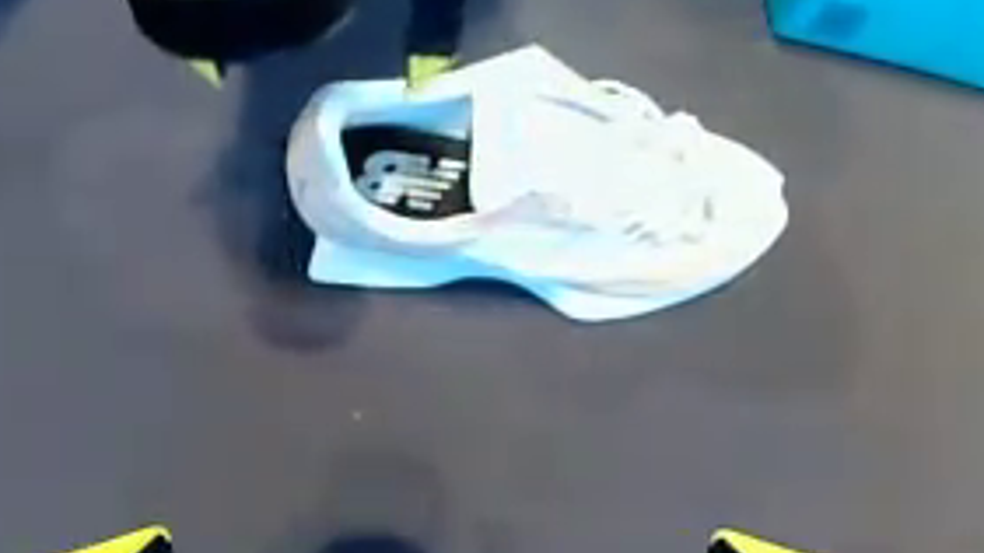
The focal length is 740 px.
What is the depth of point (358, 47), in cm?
47.1
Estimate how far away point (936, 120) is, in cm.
49.7
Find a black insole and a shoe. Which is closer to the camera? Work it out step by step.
Black insole: pixel (414, 169), depth ≈ 39.9 cm
Shoe: pixel (530, 176), depth ≈ 35.0 cm
Comparison: 35.0 < 39.9
Answer: shoe
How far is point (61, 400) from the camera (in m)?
0.392
